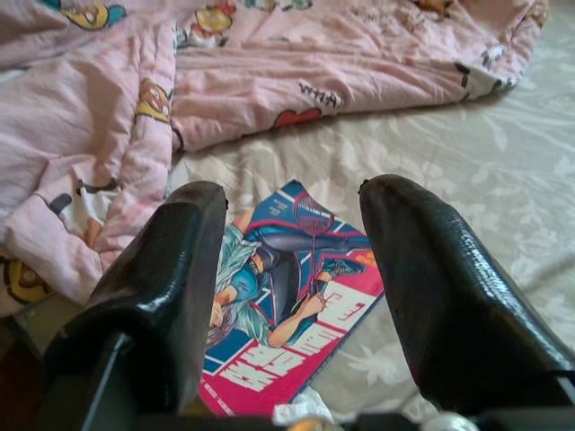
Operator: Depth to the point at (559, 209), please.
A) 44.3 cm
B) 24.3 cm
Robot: A) 44.3 cm
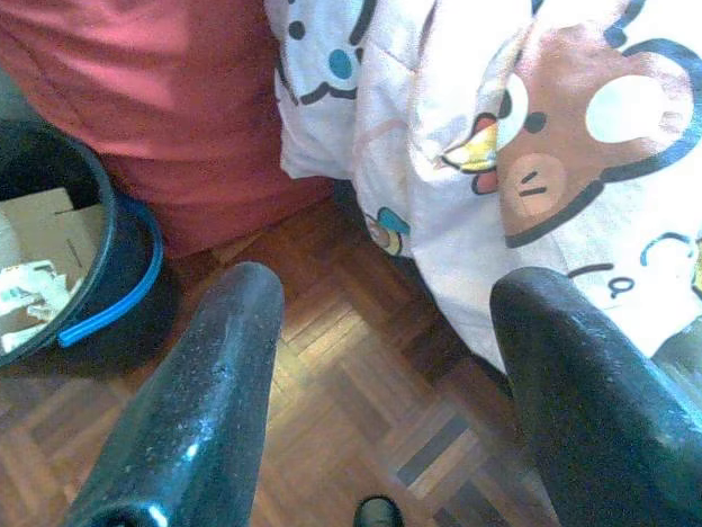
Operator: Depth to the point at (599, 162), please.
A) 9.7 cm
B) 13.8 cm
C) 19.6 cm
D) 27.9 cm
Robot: D) 27.9 cm
